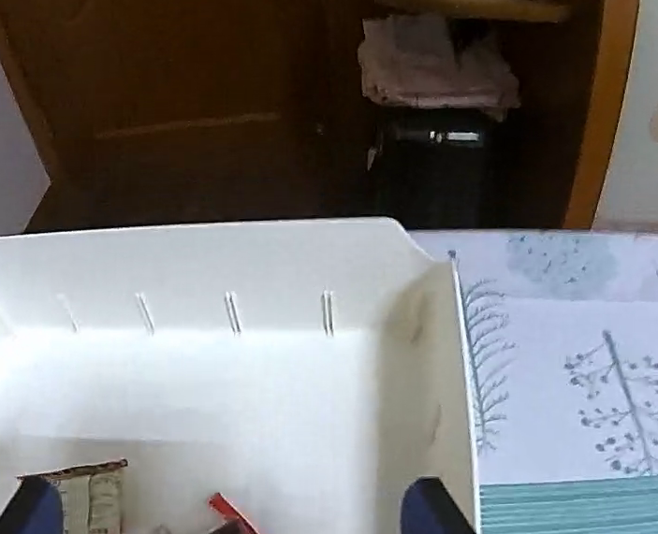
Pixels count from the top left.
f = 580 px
The photo places the surface at column 105, row 523 at a depth of 25.5 centimeters.
Checking the surface at column 26, row 504 against the surface at column 16, row 137, the one with less depth is the surface at column 26, row 504.
The camera sees the surface at column 31, row 282 at a depth of 33.7 centimeters.
The camera is separated from the surface at column 644, row 477 by 27.5 centimeters.
The distance from the camera to the surface at column 635, row 6 comes out to 60.2 centimeters.
The depth at the surface at column 400, row 405 is 31.6 centimeters.
The 3D distance between the surface at column 644, row 477 and the surface at column 400, row 405 comes to 15.3 centimeters.
The surface at column 105, row 523 lies at a distance from the surface at column 16, row 137 of about 142.7 centimeters.
